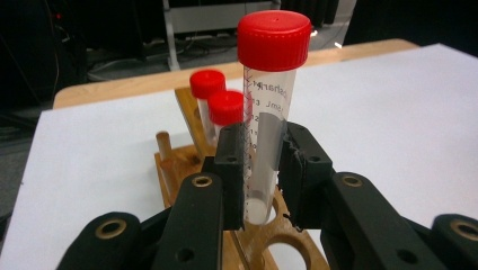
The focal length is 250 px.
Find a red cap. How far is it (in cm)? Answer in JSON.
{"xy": [273, 30], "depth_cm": 5.7}
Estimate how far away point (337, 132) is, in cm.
31.6
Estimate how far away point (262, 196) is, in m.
0.097
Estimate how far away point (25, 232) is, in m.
0.202
